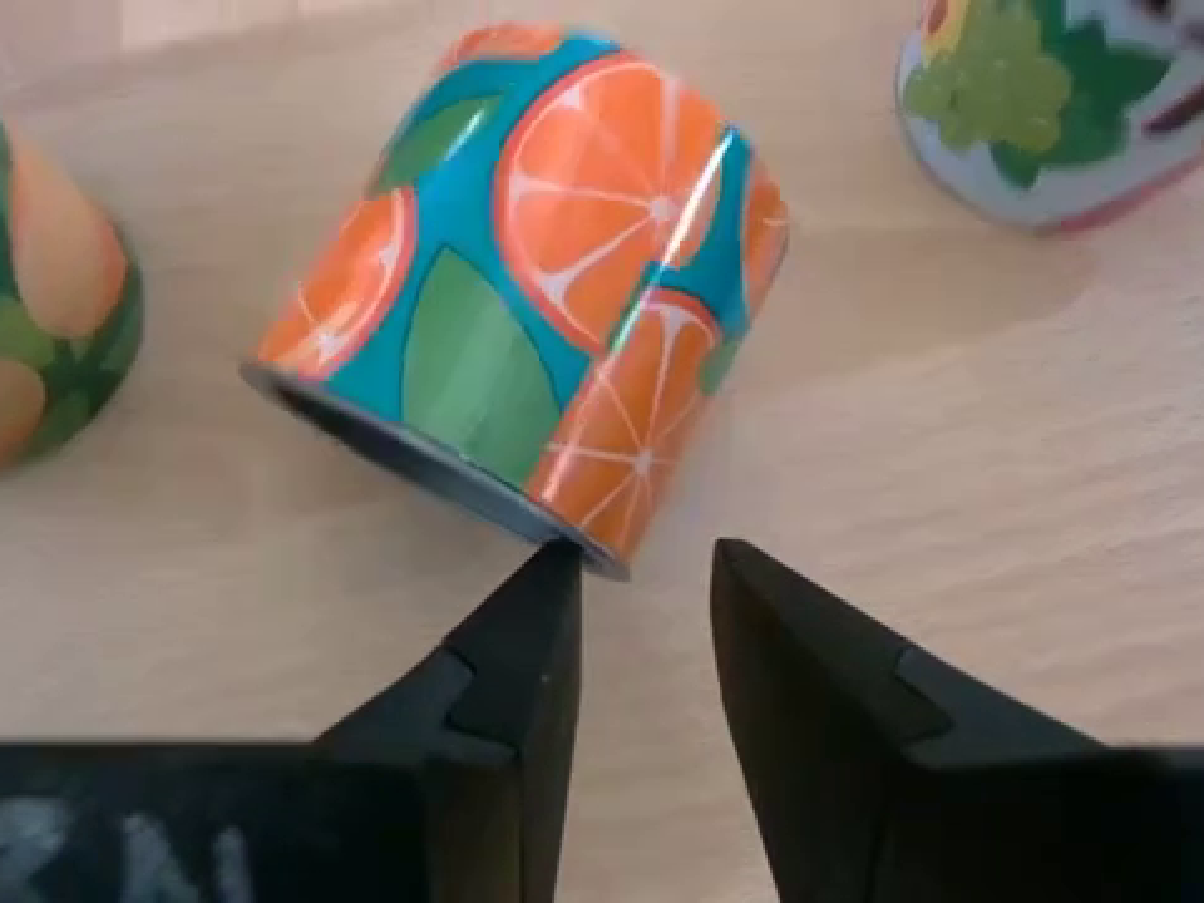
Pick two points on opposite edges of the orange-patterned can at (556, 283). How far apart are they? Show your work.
Actual span ~ 5.4 cm
Edges: (368, 188), (726, 369)
Span in the image = sqrt((726 - 368)**2 + (369 - 188)**2) = 401 px
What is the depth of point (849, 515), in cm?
15.7
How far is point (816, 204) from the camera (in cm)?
16.9
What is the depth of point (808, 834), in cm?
7.5
